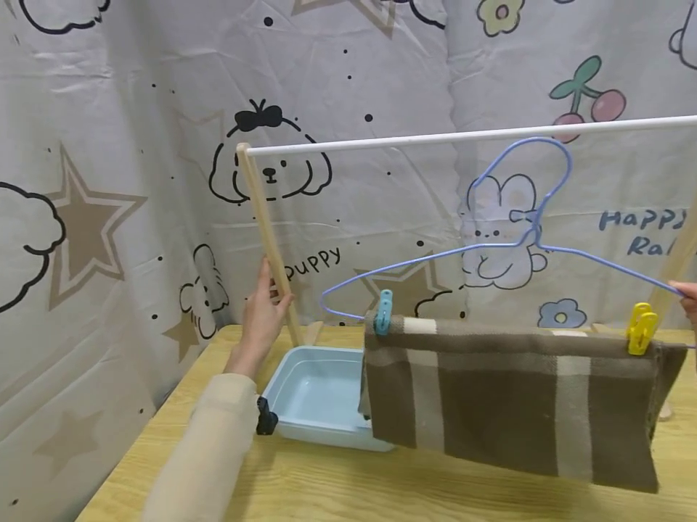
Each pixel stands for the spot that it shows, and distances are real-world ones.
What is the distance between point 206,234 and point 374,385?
1.788 ft

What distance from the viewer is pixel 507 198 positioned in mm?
635

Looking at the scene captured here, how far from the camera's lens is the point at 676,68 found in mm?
506

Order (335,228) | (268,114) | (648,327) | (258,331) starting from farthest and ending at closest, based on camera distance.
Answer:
(335,228), (268,114), (258,331), (648,327)

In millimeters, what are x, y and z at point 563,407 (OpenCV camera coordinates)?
(214, 162, 349)

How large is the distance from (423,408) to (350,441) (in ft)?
0.584

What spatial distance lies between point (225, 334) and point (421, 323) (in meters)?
0.587

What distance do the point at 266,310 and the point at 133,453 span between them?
32.8 cm

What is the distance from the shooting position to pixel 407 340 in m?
0.377

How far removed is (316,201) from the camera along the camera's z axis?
68.1 centimetres

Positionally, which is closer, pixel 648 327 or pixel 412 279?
pixel 648 327

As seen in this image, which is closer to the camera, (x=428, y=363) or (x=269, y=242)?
(x=428, y=363)

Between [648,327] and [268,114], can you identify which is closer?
[648,327]

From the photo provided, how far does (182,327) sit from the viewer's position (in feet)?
2.341

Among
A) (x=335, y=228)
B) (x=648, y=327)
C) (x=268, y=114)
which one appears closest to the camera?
(x=648, y=327)

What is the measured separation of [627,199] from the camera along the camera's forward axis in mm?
600

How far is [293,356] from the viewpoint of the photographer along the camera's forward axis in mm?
632

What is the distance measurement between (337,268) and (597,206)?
49.2cm

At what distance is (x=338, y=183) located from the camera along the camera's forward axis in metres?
0.655

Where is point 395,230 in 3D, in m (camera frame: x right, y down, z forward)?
(0.089, -0.066, 0.674)

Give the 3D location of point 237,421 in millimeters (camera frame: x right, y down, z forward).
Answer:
(-128, 205, 415)

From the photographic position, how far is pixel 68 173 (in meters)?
0.498

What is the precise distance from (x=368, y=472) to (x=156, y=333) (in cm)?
44.5
